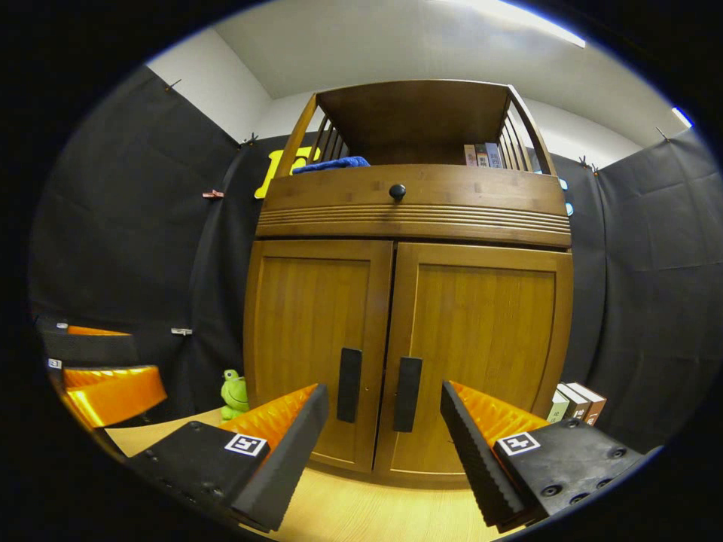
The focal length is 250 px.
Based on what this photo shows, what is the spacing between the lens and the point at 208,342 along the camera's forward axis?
0.864 m

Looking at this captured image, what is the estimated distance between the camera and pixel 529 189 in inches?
11.53

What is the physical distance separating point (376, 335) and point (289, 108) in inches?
82.15

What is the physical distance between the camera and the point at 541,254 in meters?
0.274

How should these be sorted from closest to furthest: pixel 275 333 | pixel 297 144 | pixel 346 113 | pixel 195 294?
pixel 275 333 → pixel 297 144 → pixel 346 113 → pixel 195 294

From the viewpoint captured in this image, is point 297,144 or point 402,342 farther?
point 297,144

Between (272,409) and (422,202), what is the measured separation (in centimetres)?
34.4

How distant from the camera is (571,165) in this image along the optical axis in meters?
0.746

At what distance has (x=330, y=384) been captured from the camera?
0.354m

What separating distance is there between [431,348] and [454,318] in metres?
0.060

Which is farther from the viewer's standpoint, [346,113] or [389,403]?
[346,113]

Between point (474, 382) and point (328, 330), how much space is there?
240mm

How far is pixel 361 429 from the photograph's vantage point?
12.92 inches

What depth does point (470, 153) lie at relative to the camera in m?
0.559

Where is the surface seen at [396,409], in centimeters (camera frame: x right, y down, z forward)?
(4.4, 21.7, 28.1)

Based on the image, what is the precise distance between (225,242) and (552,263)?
1106mm

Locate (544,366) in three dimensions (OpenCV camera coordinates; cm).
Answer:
(26.2, 15.8, 24.8)

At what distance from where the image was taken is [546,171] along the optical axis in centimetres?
30.6

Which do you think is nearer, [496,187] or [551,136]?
[496,187]

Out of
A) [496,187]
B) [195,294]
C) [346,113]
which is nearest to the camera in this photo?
[496,187]

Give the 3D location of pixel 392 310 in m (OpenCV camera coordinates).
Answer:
(0.044, 0.065, 0.340)

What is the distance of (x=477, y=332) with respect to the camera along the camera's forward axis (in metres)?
0.298

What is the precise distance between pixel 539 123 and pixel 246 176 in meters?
1.827
